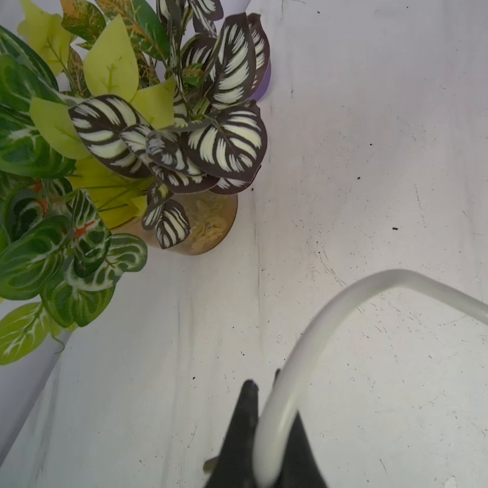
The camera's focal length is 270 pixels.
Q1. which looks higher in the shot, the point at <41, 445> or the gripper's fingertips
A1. the gripper's fingertips

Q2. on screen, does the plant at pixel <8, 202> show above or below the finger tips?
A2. above

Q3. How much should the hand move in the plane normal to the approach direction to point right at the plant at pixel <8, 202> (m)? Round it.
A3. left 0.16 m / up 0.03 m

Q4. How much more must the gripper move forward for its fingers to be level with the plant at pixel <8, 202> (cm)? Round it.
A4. 10 cm

